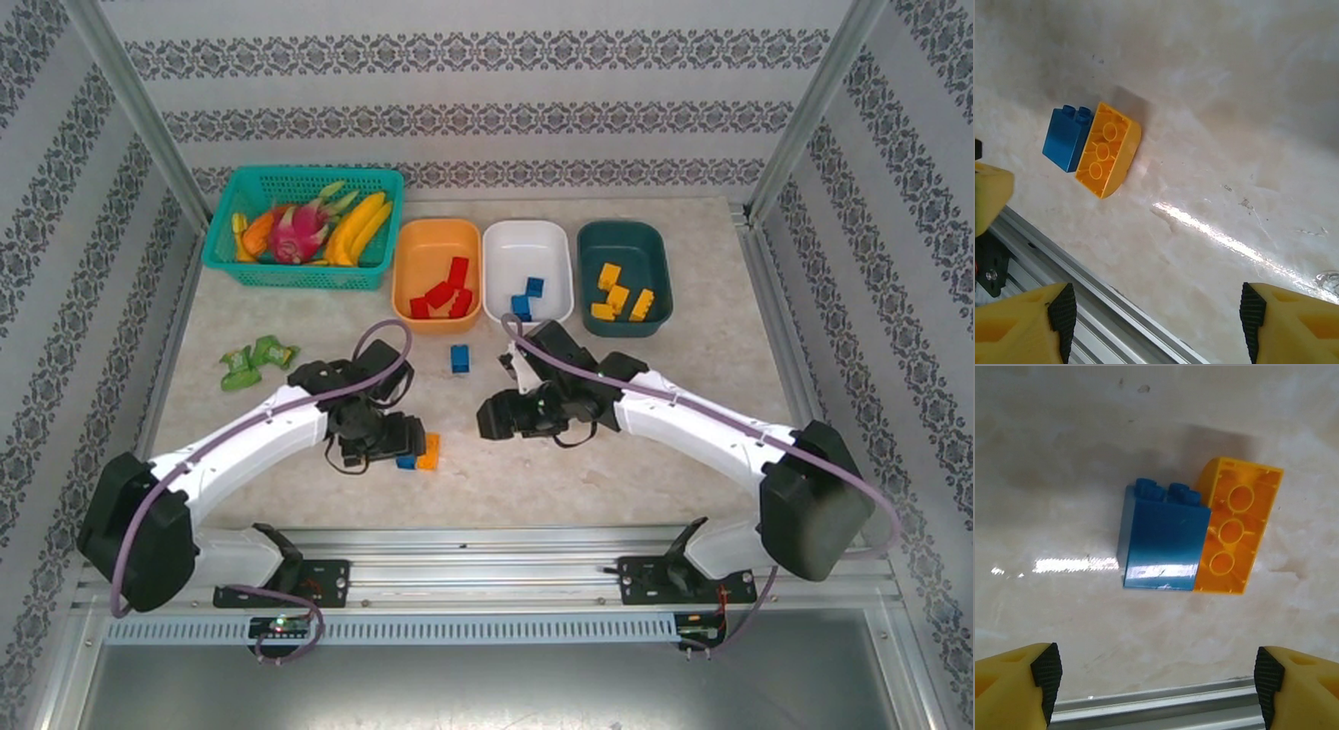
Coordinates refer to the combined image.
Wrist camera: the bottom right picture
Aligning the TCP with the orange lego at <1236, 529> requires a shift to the right.
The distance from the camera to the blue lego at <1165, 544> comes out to 0.12 m.
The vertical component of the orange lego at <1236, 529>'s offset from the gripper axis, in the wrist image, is 0.02 m up.
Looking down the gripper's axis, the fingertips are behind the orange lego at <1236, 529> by 0.06 m.
